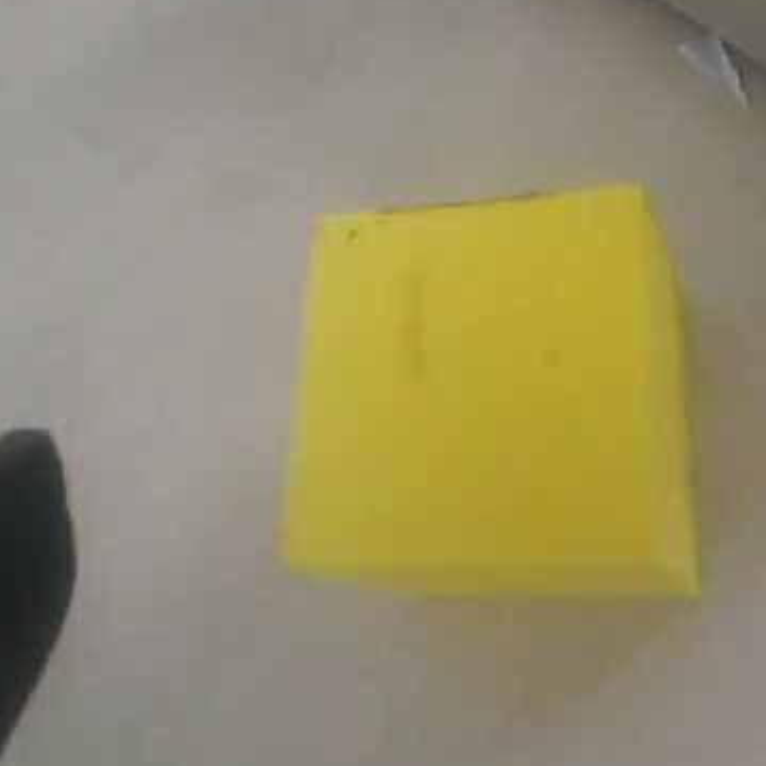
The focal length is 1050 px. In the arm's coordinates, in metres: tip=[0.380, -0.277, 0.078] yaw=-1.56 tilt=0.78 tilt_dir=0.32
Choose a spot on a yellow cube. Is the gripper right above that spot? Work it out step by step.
Yellow cube: at (485, 391)
Where the gripper would land: (582, 582)
Error right in the image ≈ -0.014 m
Error up in the image ≈ 0.028 m
Image right, in the arm's axes = (cos(yaw), sin(yaw)) = (cos(-1.56), sin(-1.56)) = (0.011, -1.000)
Image up, in the arm's axes = (-sin(yaw), cos(yaw)) = (1.000, 0.011)
Move = error right × image right + error up × image up = -0.014 × (0.011, -1.000) + 0.028 × (1.000, 0.011) = (0.028, 0.014) m
New position = tip + move = (0.380, -0.277) + (0.028, 0.014) = (0.408, -0.263) m
Length of the move = √(0.028² + 0.014²) = 0.031 m
Lined up (within 0.02 m)? 0.031 ≥ 0.02, so no
